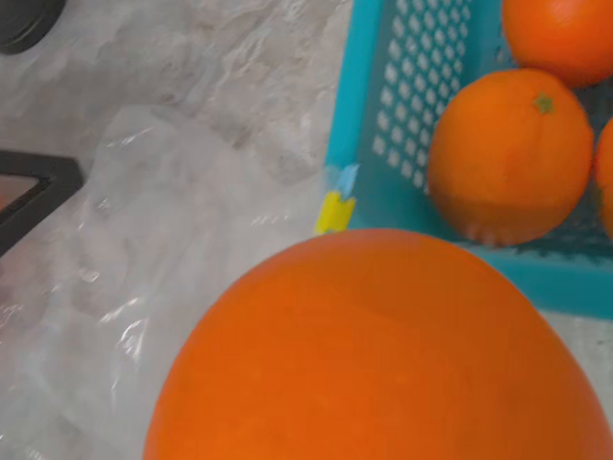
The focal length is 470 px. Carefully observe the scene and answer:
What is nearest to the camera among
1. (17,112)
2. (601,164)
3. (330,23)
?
(601,164)

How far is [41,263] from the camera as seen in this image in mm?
436

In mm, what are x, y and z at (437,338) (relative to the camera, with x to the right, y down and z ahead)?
(18, 14, 62)

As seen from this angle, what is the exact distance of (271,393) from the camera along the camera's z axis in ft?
0.201

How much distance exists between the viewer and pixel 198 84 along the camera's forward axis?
1.312 ft

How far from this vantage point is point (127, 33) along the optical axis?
0.451m

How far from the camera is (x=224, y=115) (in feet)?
1.250

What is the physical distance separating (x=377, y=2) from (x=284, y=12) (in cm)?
17.8

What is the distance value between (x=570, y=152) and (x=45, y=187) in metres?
0.284

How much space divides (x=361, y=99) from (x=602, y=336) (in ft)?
0.565

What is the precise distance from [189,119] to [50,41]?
0.197m

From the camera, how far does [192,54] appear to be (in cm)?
41.0

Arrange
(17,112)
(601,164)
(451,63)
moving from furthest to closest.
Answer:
(17,112) > (451,63) > (601,164)

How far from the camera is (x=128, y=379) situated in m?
0.368

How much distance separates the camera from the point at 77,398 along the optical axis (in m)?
0.385

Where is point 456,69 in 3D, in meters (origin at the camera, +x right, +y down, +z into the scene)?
(0.092, -0.091, 0.278)

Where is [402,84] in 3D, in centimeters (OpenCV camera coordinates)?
(4.9, -6.8, 23.3)

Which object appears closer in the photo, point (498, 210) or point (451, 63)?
point (498, 210)

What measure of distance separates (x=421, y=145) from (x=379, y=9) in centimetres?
6.8

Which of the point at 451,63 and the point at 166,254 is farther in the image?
the point at 166,254

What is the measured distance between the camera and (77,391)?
0.388m

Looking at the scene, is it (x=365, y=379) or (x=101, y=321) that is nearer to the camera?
(x=365, y=379)

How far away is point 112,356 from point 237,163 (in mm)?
164
